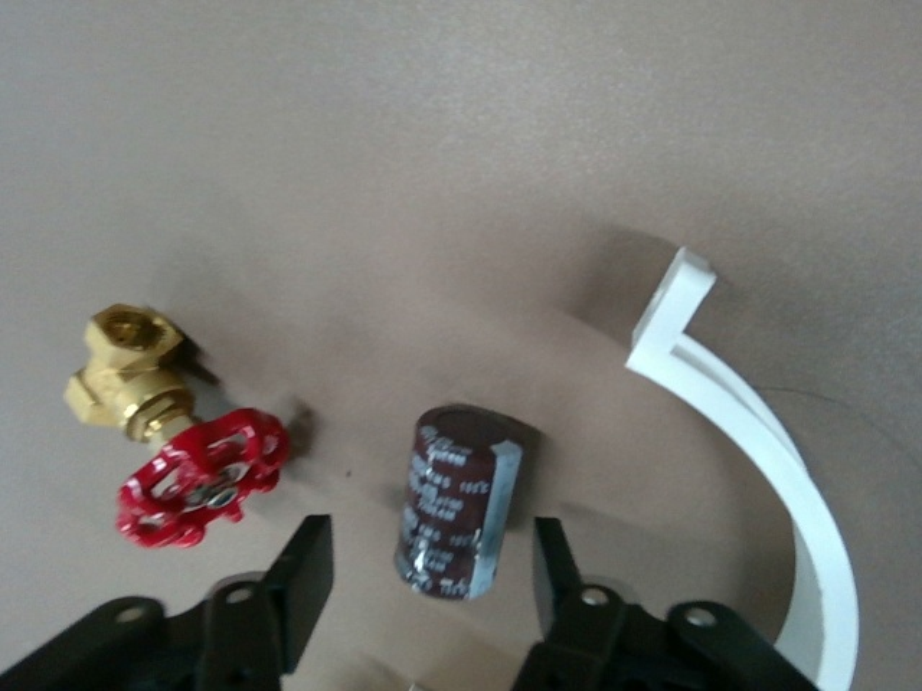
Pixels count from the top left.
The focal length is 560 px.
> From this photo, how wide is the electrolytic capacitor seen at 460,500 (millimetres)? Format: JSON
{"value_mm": 28}
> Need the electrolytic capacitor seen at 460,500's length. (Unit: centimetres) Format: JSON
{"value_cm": 5.1}
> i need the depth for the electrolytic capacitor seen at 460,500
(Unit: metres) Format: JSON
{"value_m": 0.138}
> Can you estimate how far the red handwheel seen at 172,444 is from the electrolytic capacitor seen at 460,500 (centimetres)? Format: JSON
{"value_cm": 7.8}
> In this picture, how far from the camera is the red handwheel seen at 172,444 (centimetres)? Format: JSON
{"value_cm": 14.7}
